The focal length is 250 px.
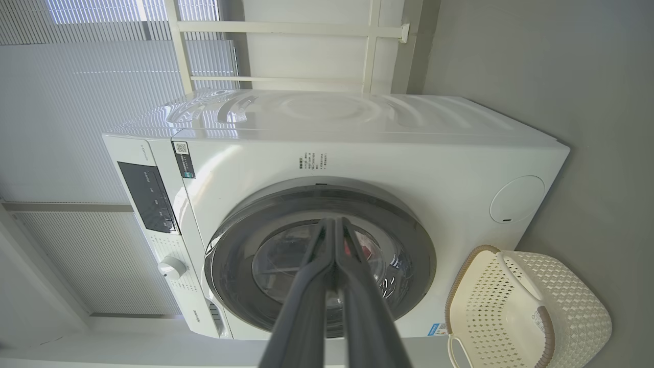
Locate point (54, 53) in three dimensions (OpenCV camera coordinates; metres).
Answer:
(-1.086, -0.517, 0.921)

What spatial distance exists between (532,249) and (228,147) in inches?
22.95

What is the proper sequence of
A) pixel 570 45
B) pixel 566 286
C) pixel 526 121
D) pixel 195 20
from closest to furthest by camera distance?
1. pixel 566 286
2. pixel 570 45
3. pixel 526 121
4. pixel 195 20

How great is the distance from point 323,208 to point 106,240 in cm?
153.7

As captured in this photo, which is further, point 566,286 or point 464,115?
point 464,115

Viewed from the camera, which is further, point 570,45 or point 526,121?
point 526,121

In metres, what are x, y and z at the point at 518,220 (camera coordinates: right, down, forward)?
(0.356, 0.071, 0.449)

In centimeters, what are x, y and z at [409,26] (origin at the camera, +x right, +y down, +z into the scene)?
(30.8, -57.8, 90.4)

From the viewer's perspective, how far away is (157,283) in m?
1.465

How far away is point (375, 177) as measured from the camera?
15.83 inches

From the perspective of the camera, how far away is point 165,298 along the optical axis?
1.520m

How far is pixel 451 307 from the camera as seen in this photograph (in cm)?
54.7

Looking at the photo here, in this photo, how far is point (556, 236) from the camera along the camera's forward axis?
1.407 feet

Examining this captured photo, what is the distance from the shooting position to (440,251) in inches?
19.53

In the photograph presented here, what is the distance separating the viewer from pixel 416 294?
510 millimetres

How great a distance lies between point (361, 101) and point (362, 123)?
5.76 inches

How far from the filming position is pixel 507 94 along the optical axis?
0.555 m

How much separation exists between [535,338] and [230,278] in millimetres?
622

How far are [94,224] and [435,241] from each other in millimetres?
1637

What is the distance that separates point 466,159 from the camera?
1.261 ft

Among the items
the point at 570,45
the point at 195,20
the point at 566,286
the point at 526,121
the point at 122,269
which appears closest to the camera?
the point at 566,286

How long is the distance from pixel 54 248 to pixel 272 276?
1.625m

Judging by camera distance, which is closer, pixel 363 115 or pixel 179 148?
pixel 179 148
